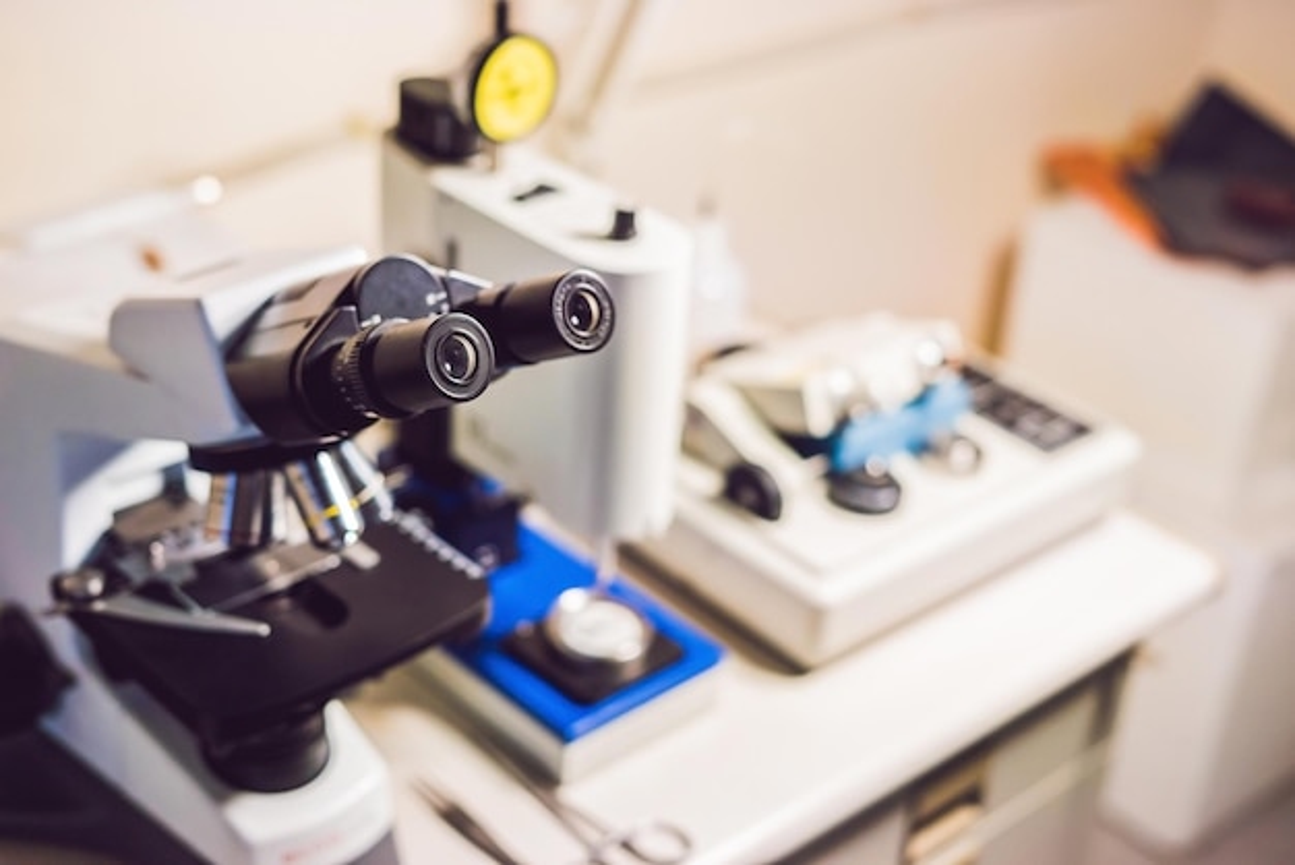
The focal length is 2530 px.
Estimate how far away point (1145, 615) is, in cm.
147.7
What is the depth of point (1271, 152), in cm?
204.2
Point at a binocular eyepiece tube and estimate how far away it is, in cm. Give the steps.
Location: (404, 344)
Edge pixels: (230, 381), (611, 299)
Apparent size = √((611 - 230)² + (381 - 299)²) = 390 px
True size ≈ 16.5 cm
Depth = focal length × true size / apparent size = 2530 × 16.5 / 390 = 107.0 cm
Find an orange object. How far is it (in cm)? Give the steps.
Location: (1101, 187)
Edge pixels: (1049, 147), (1159, 236)
Apparent size = √((1159 - 1049)² + (236 - 147)²) = 141 px
True size ≈ 11.1 cm
Depth = focal length × true size / apparent size = 2530 × 11.1 / 141 = 199.2 cm
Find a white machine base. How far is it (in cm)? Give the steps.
Location: (886, 553)
Edge pixels: (671, 578), (1126, 474)
Apparent size = √((1126 - 671)² + (578 - 474)²) = 467 px
True size ≈ 26.6 cm
Depth = focal length × true size / apparent size = 2530 × 26.6 / 467 = 144.1 cm
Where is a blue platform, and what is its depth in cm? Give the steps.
Location: (532, 605)
Edge pixels: (493, 611), (685, 681)
Apparent size = √((685 - 493)² + (681 - 611)²) = 204 px
True size ≈ 11.0 cm
Depth = focal length × true size / apparent size = 2530 × 11.0 / 204 = 136.4 cm
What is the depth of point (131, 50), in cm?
142.6
